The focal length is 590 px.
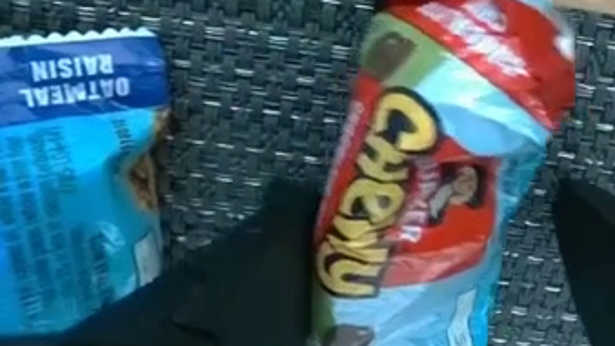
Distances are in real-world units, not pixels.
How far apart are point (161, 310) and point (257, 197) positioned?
0.051 meters

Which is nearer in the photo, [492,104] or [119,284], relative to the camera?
[492,104]

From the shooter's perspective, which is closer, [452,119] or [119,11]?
[452,119]

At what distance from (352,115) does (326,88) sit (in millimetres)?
21

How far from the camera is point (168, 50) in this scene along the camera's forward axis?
0.103 meters

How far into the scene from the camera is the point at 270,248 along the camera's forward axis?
8.0cm

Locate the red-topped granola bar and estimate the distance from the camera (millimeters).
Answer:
(428, 215), 81 millimeters

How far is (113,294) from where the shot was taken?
104 millimetres

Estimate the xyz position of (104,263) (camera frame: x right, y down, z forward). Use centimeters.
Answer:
(-3.2, 1.4, 10.2)

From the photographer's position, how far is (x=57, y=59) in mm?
94

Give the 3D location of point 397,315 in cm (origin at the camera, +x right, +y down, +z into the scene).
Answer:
(1.3, 2.0, 8.7)

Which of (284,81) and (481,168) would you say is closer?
(481,168)

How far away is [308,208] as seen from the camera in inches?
3.71

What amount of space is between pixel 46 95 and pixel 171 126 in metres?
0.022

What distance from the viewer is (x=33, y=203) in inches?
3.71

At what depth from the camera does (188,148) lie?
11.2 cm

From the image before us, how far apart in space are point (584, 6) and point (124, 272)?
0.287 feet

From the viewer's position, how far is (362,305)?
88 mm
